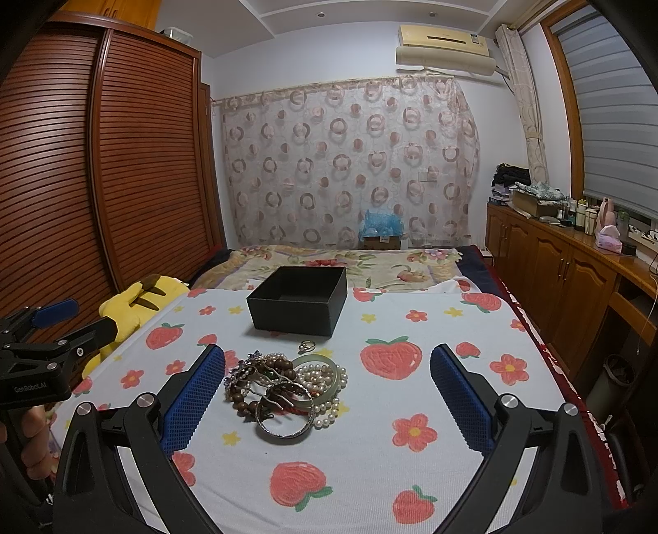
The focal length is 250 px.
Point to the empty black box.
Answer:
[298, 302]

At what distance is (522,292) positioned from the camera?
138.3 cm

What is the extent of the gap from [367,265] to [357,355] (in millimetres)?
1037

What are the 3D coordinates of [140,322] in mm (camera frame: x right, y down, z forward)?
(-551, 134, 589)

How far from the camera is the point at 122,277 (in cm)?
76.7

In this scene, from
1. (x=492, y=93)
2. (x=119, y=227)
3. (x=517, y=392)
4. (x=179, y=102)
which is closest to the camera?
(x=517, y=392)

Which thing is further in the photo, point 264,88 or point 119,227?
point 264,88

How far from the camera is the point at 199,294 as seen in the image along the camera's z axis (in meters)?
0.528

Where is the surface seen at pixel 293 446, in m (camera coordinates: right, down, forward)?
(-0.033, 0.162, 0.201)

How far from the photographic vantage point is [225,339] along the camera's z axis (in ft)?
1.211

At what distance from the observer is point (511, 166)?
1534mm

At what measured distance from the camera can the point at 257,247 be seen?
1585 mm

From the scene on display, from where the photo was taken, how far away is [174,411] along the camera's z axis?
6.3cm

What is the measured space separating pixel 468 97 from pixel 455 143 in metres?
0.508

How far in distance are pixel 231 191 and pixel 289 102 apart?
102.1 centimetres

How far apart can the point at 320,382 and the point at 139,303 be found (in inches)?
27.68

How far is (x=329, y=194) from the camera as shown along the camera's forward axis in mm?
2139

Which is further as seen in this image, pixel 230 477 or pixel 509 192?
pixel 509 192
